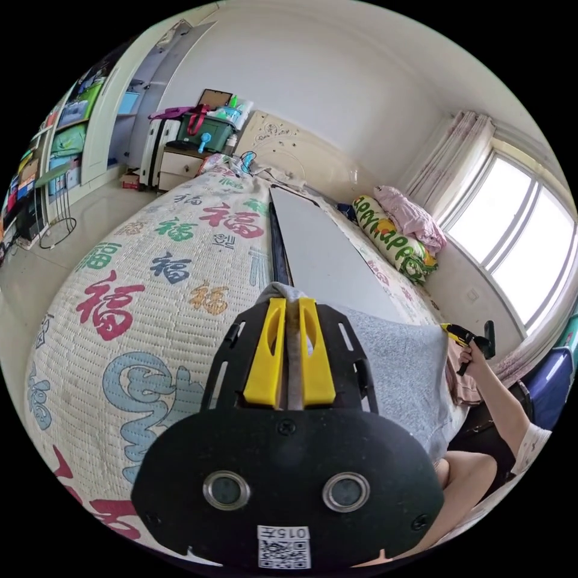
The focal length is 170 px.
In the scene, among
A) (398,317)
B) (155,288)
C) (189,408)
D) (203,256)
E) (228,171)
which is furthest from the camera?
(228,171)

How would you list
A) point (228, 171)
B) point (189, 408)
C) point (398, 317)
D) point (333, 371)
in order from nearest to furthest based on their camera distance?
1. point (333, 371)
2. point (189, 408)
3. point (398, 317)
4. point (228, 171)

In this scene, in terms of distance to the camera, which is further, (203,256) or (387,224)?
(387,224)

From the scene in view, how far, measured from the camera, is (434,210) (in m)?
1.231

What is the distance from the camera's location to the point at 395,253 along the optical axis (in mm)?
1142

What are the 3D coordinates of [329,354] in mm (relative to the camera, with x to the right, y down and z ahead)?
(18, 29, 79)

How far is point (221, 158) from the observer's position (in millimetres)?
1006

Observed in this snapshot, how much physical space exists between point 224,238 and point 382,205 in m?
1.626

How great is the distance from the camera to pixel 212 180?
691mm

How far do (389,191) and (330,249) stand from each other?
4.350ft

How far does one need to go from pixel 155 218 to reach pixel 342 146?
2.040 m

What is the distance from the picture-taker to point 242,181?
35.58 inches

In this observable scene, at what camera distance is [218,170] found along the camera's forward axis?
0.868 metres

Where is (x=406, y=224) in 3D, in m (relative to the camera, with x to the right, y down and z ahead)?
(0.898, -0.562, 1.097)

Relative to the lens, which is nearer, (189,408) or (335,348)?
(335,348)

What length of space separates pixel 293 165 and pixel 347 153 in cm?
66.7

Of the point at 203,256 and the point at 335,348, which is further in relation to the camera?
the point at 203,256

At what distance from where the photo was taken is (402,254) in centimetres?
110.4

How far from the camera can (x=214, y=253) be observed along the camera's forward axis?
0.346m

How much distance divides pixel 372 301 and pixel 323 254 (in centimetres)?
22.5

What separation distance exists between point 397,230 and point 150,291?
153.6cm

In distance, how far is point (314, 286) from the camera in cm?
40.9

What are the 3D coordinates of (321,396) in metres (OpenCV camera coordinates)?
(0.011, 0.041, 0.061)
